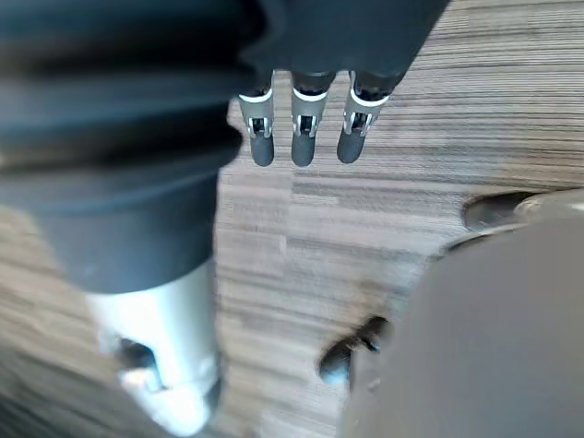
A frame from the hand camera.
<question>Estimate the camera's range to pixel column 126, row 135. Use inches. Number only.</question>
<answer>2.4</answer>
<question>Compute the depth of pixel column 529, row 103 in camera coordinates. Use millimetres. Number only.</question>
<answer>424</answer>
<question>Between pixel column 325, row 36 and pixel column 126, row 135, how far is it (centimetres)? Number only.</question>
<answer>5.4</answer>
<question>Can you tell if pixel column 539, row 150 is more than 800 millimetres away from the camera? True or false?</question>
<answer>False</answer>
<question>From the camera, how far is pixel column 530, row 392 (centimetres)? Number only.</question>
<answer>14.6</answer>
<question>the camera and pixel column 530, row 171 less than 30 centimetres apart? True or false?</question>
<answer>False</answer>
